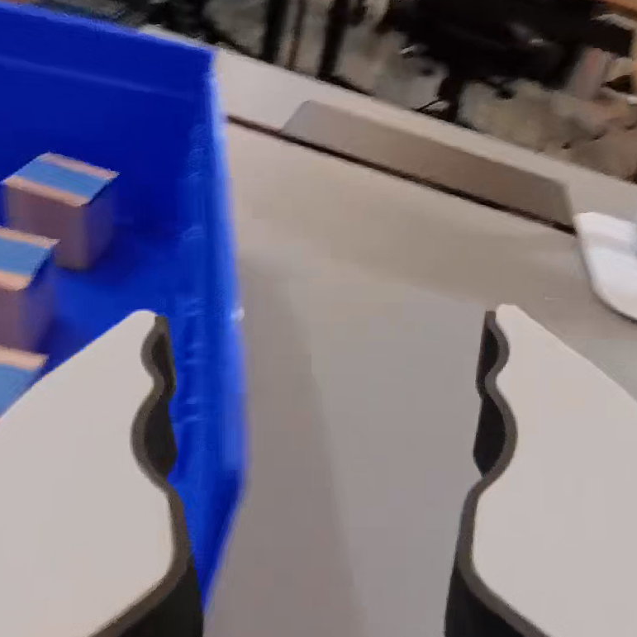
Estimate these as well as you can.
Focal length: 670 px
Operator: Determine whether pixel 82,11 is positioned farther from the camera than pixel 19,160.
Robot: Yep.
Operator: Which of these is closer to the viewer: pixel 302,517 or pixel 111,41?
Robot: Pixel 302,517.
Operator: How far from the camera would you say pixel 424,290 is in centimeters?
Robot: 41.4 centimeters.
Operator: When you look at this photo, can you tell me which of the two, pixel 68,399 or pixel 202,513, is positioned farther away from the camera that took it?
Robot: Pixel 202,513.
Operator: Straight-line distance, pixel 424,290 to pixel 302,517 in centimeters?
Robot: 19.9 centimeters.
Operator: If you measured straight from pixel 82,11 to pixel 202,513 with a ruler, what would you get in centimeters?
Robot: 47.8 centimeters.
